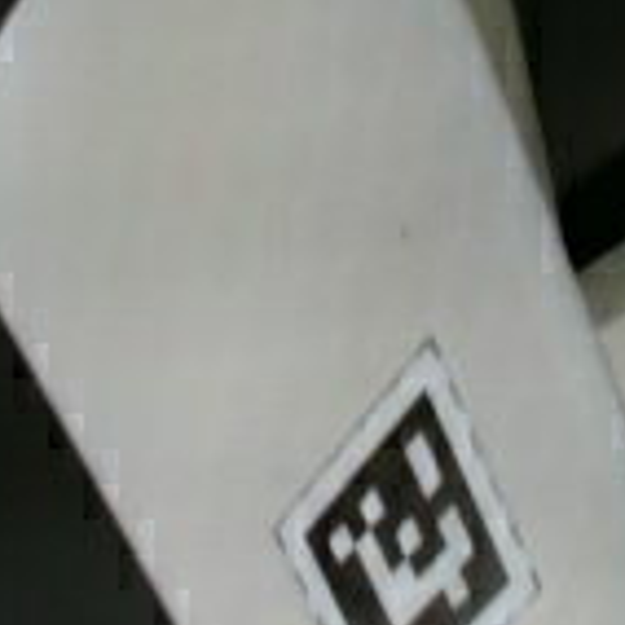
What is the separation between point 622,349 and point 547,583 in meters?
0.15

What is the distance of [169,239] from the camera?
3.39 inches

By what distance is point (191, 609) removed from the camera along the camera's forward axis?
0.10m

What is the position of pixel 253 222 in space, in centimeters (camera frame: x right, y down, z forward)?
(-0.7, -0.6, 8.4)

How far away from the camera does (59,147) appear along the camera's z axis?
0.281 ft

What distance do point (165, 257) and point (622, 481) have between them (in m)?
0.06

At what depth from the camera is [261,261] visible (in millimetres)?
85

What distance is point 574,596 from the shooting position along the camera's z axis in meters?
0.09

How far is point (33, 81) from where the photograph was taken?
0.276 feet

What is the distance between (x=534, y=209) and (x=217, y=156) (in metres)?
0.04

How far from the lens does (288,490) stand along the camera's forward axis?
9.1cm

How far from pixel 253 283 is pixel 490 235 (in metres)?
0.03

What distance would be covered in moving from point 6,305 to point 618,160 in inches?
8.27

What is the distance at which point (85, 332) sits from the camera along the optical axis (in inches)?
3.56

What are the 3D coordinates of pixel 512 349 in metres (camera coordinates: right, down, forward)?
(0.024, 0.003, 0.083)

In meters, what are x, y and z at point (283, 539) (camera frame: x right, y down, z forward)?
(-0.004, 0.017, 0.093)

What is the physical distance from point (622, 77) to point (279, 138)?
0.19 meters

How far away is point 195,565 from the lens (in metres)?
0.10
